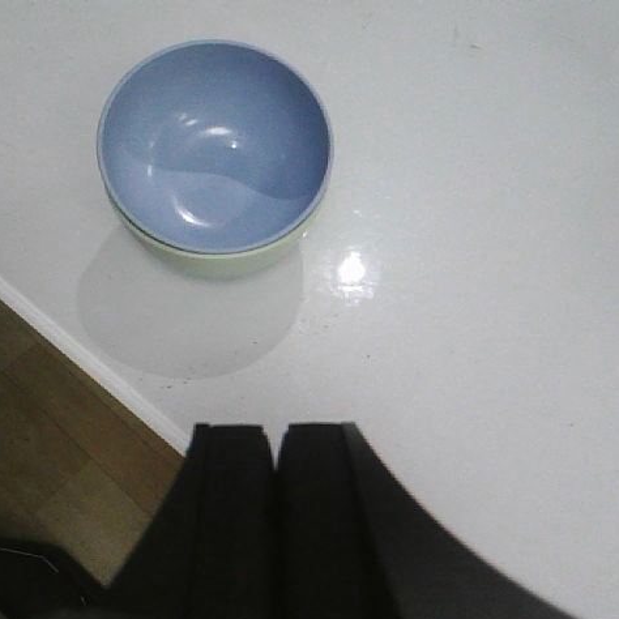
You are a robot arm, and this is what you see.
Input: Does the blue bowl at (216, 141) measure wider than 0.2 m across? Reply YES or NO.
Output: NO
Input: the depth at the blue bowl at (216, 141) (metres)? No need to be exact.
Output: about 0.43 m
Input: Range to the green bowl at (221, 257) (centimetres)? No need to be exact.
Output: about 34 cm
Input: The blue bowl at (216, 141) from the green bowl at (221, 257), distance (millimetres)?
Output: about 115 mm
